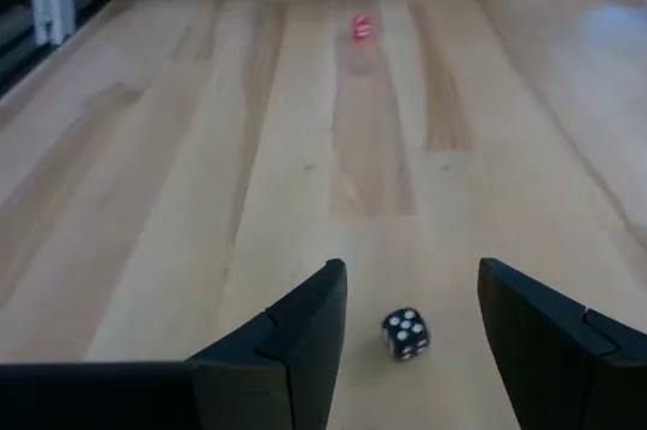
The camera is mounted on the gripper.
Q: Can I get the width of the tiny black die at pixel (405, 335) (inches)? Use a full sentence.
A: The estimated width of the tiny black die at pixel (405, 335) is 0.6 in.
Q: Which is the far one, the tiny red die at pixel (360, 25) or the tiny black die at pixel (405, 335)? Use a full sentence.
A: Of the tiny red die at pixel (360, 25) and the tiny black die at pixel (405, 335), the one farther from the camera is the tiny red die.
